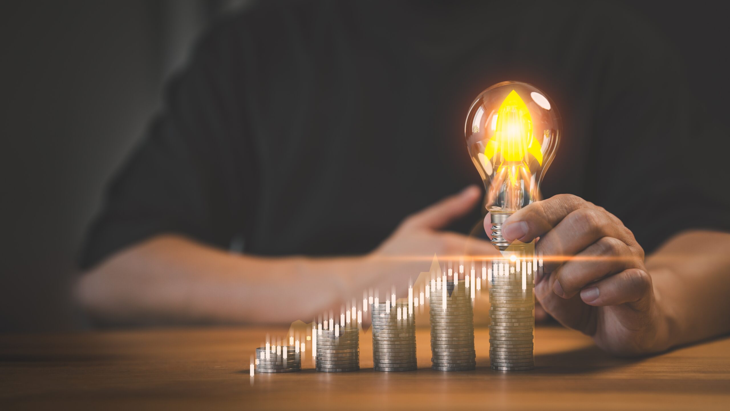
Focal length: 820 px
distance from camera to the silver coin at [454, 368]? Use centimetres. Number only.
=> 46.7
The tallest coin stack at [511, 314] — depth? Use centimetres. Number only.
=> 45.8
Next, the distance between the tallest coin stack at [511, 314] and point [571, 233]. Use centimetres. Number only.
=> 6.0
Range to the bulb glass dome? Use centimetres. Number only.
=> 49.5
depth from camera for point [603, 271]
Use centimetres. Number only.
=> 43.5
